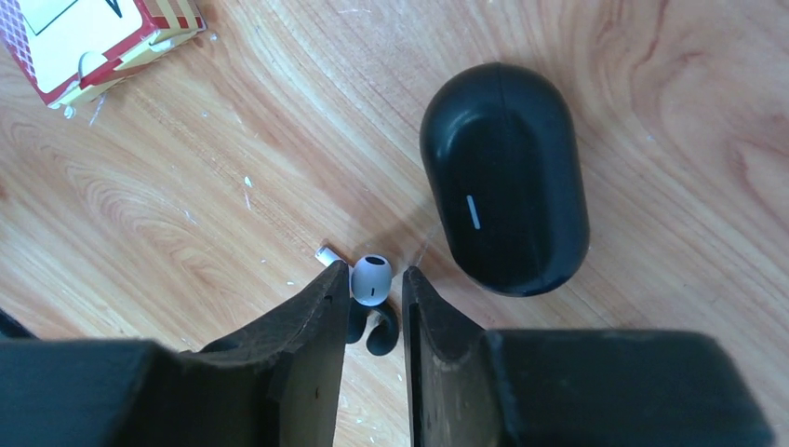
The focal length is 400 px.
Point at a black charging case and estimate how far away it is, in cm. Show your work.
Position in the image: (504, 177)
Opposite edges: (484, 65), (524, 296)
Span in the image = sqrt((524 - 484)**2 + (296 - 65)**2) = 234 px
True span ~ 6.4 cm
Depth = focal length * true span / span in the image = 400 * 6.4 / 234 = 10.9 cm
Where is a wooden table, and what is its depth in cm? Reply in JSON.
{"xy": [185, 167], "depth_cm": 16.2}
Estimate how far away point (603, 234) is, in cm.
12.2
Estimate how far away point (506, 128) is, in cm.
9.5
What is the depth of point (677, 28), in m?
0.094
